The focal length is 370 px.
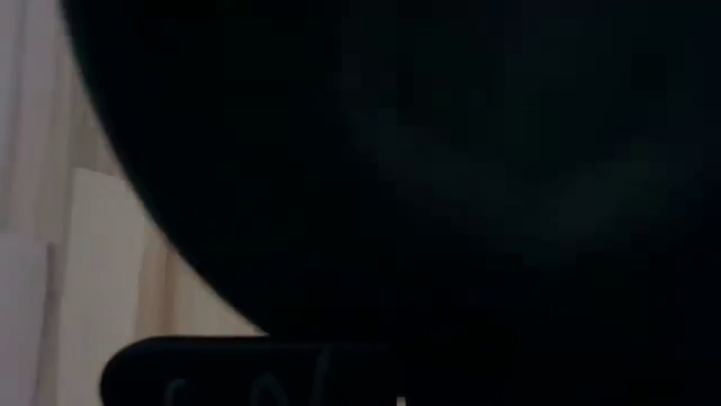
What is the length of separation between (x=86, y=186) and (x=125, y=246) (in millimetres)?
41

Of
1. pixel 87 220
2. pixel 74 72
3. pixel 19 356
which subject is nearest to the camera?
pixel 74 72

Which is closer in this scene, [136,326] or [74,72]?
[74,72]

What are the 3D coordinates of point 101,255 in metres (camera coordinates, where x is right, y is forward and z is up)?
(-0.161, 0.222, -0.030)

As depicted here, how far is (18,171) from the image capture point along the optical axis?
0.203 meters

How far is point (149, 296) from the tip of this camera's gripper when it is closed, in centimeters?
19.6

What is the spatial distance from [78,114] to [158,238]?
0.262ft

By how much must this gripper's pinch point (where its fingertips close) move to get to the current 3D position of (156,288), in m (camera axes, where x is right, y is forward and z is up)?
(-0.143, 0.122, -0.033)

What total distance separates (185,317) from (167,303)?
0.015 metres

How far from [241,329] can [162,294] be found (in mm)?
55

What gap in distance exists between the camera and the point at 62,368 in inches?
9.55

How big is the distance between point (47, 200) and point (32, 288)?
0.061 m

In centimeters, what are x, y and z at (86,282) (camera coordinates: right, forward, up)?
(-17.4, 22.6, -4.7)

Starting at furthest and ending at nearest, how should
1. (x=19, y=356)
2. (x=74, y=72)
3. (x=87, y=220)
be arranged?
(x=19, y=356), (x=87, y=220), (x=74, y=72)

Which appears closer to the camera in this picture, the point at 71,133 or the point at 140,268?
the point at 71,133

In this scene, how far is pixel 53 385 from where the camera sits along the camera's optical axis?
9.68 inches

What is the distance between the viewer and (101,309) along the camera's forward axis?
0.233 metres

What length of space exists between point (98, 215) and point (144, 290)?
54mm

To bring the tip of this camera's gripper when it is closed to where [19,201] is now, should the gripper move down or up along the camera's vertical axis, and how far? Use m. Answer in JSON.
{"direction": "up", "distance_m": 0.022}

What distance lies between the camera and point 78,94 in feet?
0.636

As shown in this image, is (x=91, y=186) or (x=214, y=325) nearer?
(x=91, y=186)

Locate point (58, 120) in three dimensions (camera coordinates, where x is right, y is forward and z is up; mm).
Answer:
(-167, 197, 47)

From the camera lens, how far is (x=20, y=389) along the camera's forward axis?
0.244m

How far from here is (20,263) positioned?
21.9 cm

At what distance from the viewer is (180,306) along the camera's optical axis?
0.237 m

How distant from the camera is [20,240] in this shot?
0.215 meters
